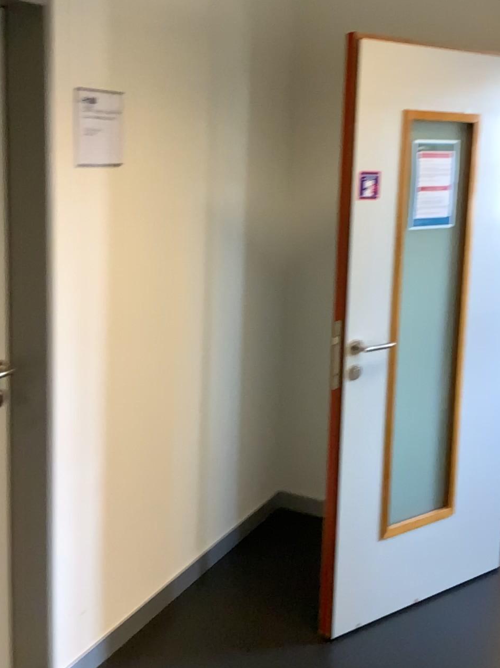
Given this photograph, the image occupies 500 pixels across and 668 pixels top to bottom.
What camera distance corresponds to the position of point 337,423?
283 cm

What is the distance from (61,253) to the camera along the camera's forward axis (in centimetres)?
236

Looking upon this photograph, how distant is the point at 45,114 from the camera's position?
2.24 m

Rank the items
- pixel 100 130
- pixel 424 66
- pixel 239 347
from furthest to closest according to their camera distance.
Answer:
pixel 239 347
pixel 424 66
pixel 100 130

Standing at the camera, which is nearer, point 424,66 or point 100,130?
point 100,130

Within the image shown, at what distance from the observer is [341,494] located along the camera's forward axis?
2.88 meters

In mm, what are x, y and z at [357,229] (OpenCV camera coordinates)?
(342, -331, 2654)

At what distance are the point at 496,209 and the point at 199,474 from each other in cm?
149

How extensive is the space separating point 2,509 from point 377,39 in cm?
203

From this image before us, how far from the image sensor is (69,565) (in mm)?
2594

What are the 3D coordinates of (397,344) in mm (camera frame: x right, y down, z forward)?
(514, 34, 2945)

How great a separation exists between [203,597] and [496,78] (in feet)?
7.05

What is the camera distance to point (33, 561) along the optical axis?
251cm

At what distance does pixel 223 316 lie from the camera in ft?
10.8

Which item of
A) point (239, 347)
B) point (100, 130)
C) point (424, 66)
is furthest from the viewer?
point (239, 347)

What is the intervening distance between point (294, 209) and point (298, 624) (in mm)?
1670

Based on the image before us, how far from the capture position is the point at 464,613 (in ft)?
10.3

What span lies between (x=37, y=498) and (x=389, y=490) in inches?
49.8

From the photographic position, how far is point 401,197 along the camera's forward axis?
2.79 m

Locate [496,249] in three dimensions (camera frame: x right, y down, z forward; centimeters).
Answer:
(91, -31, 308)

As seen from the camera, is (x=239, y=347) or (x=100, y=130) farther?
(x=239, y=347)

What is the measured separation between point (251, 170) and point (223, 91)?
1.27 feet
